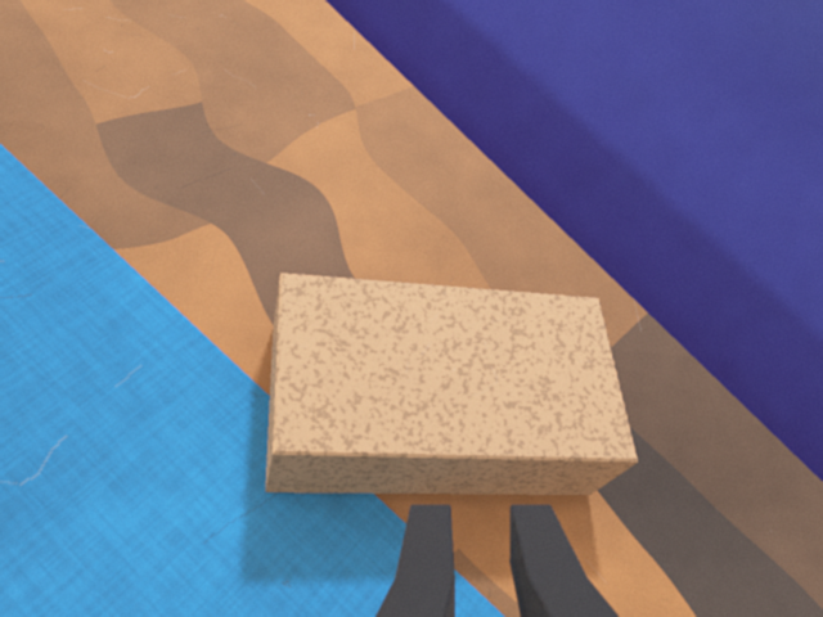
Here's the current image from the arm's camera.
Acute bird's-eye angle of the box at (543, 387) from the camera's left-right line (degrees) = 4
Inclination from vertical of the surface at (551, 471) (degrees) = 0
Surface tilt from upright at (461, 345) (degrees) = 90
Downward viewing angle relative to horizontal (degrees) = 55
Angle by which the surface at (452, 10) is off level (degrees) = 90
